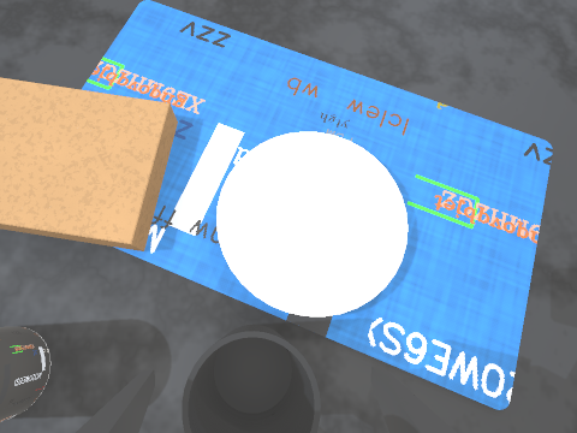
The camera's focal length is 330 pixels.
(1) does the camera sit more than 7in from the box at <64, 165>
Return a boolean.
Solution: true
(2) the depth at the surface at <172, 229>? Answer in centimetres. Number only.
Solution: 28.4
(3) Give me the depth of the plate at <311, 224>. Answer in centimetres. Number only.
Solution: 29.4
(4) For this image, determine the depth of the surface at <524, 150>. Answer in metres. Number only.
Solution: 0.341
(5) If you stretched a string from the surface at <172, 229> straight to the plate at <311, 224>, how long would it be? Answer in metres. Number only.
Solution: 0.123
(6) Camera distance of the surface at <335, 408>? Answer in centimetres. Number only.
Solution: 26.1
